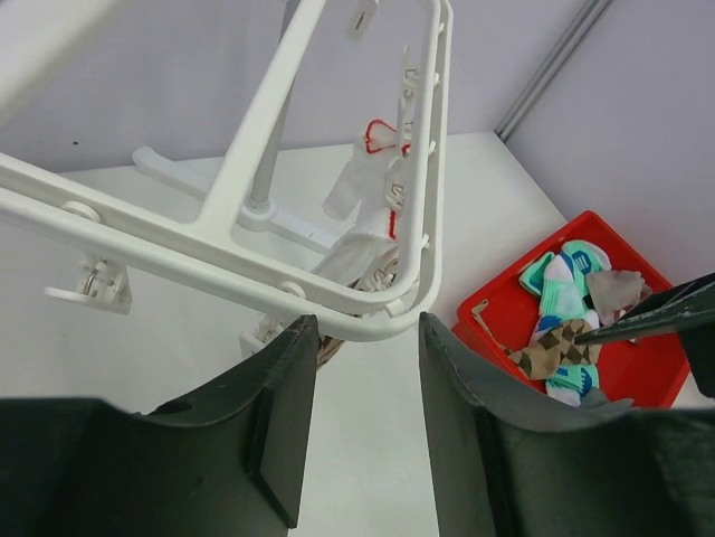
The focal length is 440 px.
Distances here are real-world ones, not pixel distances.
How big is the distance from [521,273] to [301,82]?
475 mm

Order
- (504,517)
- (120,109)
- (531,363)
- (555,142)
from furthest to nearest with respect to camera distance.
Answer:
(555,142), (531,363), (120,109), (504,517)

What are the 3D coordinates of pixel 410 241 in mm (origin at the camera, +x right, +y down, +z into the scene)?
(22, -13, 200)

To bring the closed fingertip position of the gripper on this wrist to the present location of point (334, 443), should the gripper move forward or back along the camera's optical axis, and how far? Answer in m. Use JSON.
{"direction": "forward", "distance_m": 0.357}

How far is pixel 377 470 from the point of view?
0.505 m

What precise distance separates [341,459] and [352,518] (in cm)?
6.1

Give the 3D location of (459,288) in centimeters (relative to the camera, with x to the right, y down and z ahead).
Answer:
(15.6, 3.1, 70.9)

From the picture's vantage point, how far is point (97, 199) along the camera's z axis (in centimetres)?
14.0

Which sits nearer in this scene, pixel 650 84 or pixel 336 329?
pixel 336 329

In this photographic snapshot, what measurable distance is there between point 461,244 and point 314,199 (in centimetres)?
26.9

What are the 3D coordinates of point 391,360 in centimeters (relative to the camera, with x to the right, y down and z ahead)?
(3.8, 12.4, 59.3)

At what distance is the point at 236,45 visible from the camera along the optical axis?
0.559 m

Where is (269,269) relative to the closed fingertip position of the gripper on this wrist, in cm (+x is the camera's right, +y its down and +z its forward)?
(-3.5, -1.9, 0.9)

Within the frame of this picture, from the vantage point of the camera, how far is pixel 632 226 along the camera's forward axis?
33.20 inches

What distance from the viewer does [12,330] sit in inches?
18.10

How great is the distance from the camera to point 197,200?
633 mm

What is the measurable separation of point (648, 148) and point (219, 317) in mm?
793

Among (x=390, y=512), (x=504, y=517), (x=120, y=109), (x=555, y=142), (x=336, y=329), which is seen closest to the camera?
(x=504, y=517)

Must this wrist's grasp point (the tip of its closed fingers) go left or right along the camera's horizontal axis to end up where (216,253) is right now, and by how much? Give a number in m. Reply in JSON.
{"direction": "left", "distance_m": 0.053}

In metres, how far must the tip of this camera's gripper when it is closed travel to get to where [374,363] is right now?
0.446

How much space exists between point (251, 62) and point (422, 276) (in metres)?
0.515

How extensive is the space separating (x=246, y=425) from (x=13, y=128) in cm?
63.4

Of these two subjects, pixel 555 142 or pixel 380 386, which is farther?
pixel 555 142

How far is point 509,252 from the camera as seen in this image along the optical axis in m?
0.800

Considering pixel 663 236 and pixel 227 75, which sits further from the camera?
pixel 663 236

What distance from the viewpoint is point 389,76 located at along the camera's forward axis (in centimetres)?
73.1

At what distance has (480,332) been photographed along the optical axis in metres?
0.574
